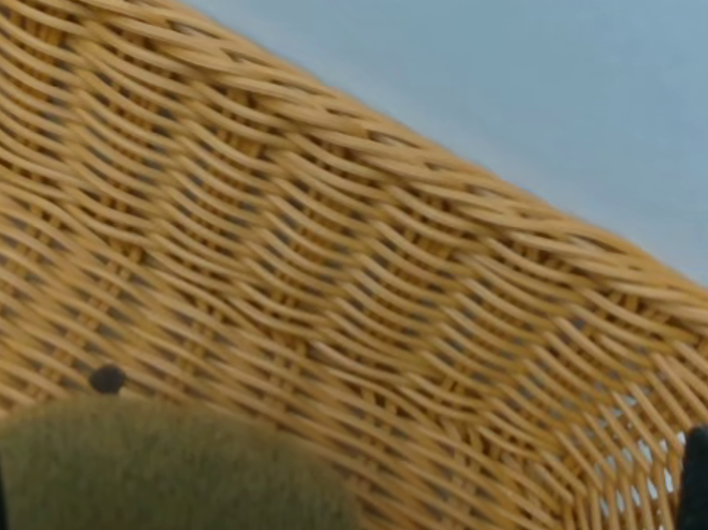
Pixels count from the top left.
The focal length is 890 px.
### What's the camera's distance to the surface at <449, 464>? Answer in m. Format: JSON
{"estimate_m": 0.214}

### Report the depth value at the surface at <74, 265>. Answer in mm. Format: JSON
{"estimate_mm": 209}

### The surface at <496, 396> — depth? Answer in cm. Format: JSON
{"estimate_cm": 21.3}

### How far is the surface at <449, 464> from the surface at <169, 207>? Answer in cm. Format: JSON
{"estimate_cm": 9.0}

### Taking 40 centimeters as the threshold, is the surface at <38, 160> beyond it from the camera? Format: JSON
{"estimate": false}

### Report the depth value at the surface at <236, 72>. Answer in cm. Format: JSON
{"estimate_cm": 18.2}

